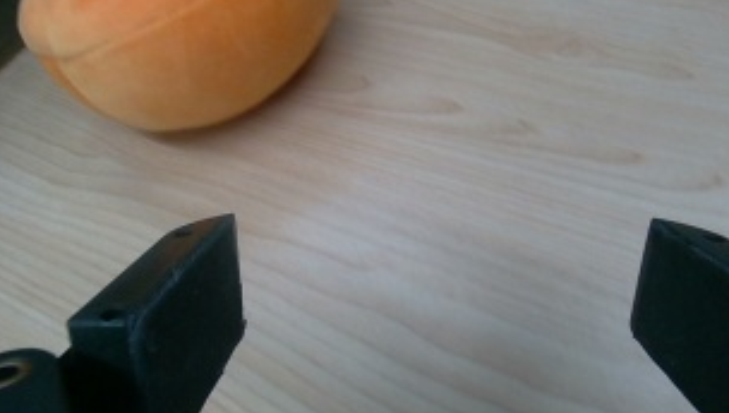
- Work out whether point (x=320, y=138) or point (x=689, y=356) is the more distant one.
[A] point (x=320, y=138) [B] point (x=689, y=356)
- [A]
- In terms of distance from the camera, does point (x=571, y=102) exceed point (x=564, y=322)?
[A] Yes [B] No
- [A]
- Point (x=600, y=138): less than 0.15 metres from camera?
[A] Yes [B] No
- [B]
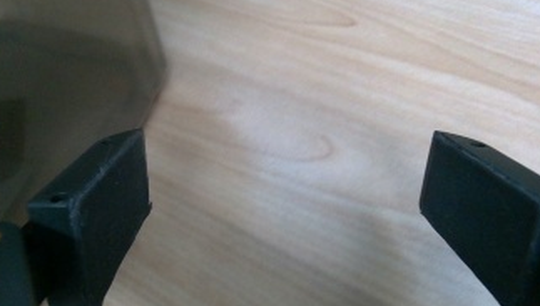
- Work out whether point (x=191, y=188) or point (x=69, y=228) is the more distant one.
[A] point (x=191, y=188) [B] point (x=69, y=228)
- [A]
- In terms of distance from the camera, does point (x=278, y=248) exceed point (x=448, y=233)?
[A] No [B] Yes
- [B]
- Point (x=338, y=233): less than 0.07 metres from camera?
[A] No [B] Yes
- [A]
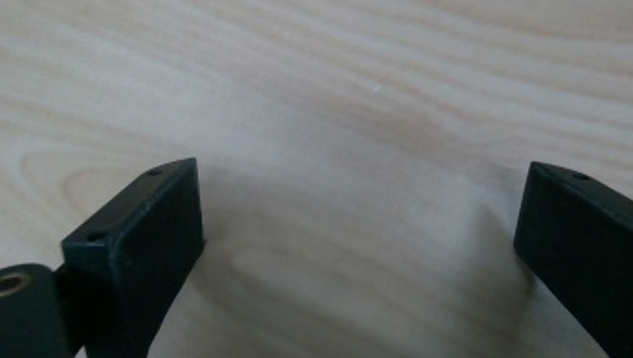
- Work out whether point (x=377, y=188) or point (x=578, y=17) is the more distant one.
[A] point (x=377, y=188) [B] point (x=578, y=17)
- [B]
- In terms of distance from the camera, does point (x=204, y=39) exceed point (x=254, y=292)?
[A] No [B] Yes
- [B]
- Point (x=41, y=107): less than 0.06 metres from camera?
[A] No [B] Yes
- [A]
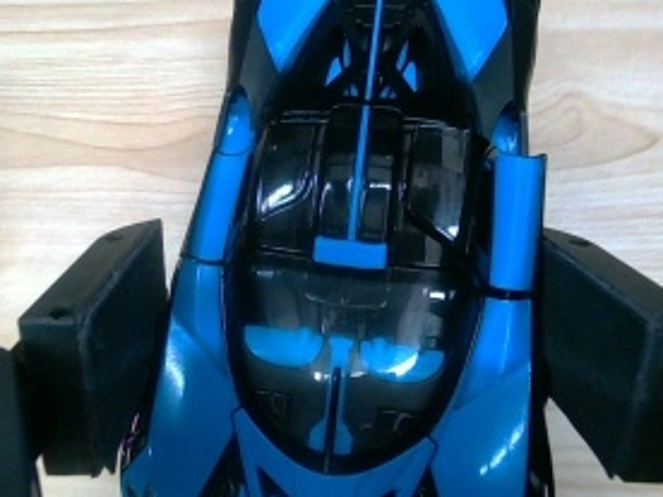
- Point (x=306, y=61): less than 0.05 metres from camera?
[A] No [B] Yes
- [A]
